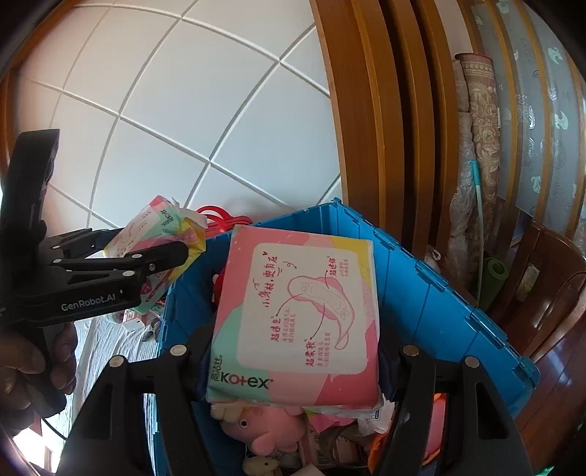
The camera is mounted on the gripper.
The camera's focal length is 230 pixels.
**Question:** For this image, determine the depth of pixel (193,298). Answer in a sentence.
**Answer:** Measured from the camera, pixel (193,298) is 16.2 inches away.

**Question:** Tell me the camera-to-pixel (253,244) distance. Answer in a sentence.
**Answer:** Seen from the camera, pixel (253,244) lies at a depth of 4.1 inches.

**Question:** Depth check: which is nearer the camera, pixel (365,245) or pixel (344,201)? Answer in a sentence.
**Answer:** Of pixel (365,245) and pixel (344,201), the one in front from the camera's view is pixel (365,245).

